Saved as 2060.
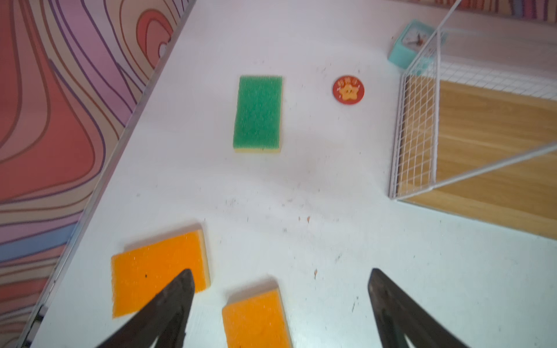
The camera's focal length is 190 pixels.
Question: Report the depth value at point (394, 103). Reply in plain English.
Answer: The camera is separated from point (394, 103) by 308 mm.

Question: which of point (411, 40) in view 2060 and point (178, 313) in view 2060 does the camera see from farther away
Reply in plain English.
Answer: Of point (411, 40) in view 2060 and point (178, 313) in view 2060, the camera is farther from point (411, 40) in view 2060.

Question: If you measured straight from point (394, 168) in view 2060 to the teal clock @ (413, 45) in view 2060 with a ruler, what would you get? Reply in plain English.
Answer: The real-world distance between point (394, 168) in view 2060 and the teal clock @ (413, 45) in view 2060 is approximately 184 mm.

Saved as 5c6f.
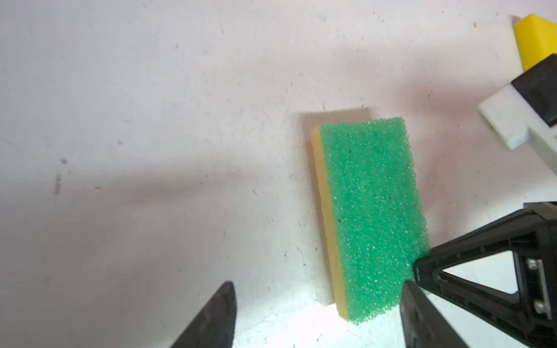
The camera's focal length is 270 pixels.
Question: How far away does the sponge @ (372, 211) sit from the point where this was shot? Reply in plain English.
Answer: The sponge @ (372, 211) is at a depth of 176 mm.

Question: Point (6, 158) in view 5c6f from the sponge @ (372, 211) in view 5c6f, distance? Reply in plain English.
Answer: From point (6, 158) in view 5c6f to the sponge @ (372, 211) in view 5c6f it is 199 mm.

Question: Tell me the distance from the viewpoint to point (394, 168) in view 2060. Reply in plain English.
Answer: The range from the camera to point (394, 168) in view 2060 is 276 mm.

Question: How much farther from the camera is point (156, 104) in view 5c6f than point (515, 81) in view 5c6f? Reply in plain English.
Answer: Seen from the camera, point (156, 104) in view 5c6f lies further off than point (515, 81) in view 5c6f by about 47 mm.

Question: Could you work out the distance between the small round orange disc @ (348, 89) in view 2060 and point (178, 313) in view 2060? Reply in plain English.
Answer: The distance from the small round orange disc @ (348, 89) in view 2060 to point (178, 313) in view 2060 is 328 mm.

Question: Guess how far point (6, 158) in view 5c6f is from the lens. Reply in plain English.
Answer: From the lens, point (6, 158) in view 5c6f is about 156 mm away.

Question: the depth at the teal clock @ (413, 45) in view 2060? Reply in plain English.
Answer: The z-distance from the camera to the teal clock @ (413, 45) in view 2060 is 299 mm.

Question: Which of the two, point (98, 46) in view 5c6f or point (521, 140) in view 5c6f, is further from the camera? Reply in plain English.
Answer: Of the pair point (98, 46) in view 5c6f and point (521, 140) in view 5c6f, the one farther out is point (98, 46) in view 5c6f.

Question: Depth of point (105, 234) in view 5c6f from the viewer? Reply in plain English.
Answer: Along the camera's viewing axis, point (105, 234) in view 5c6f is 163 mm out.

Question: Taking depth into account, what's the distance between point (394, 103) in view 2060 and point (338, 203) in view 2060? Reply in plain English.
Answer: From point (394, 103) in view 2060 to point (338, 203) in view 2060 it is 177 mm.

